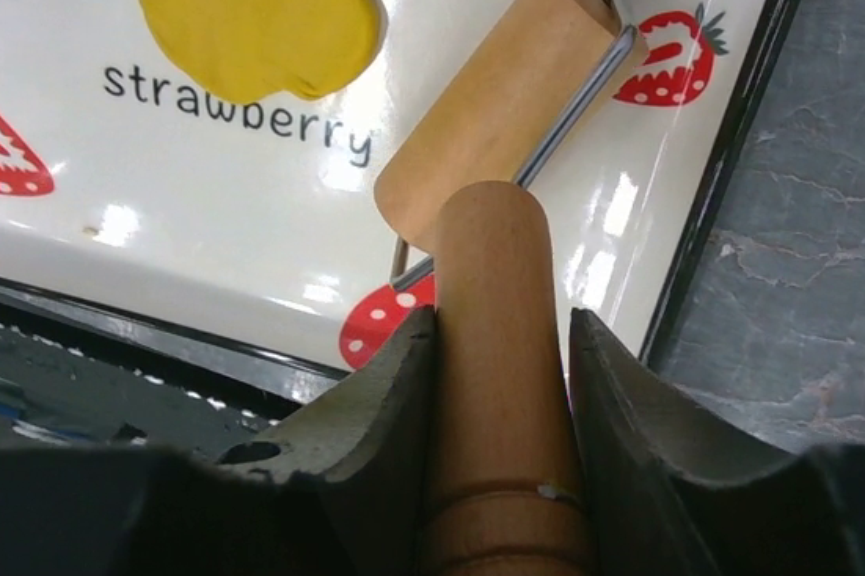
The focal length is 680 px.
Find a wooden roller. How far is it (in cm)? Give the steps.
Pixel: (484, 124)
Edges: (456, 77), (539, 141)
Apparent size = √((539 − 456)² + (141 − 77)²) = 105 px
Actual size ≈ 3.0 cm
Depth = focal length × actual size ÷ apparent size = 680 × 3.0 ÷ 105 = 19.4 cm
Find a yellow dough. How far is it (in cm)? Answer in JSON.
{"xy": [262, 14], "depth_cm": 22.9}
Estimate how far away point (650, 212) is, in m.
0.244
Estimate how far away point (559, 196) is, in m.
0.249
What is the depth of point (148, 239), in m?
0.289
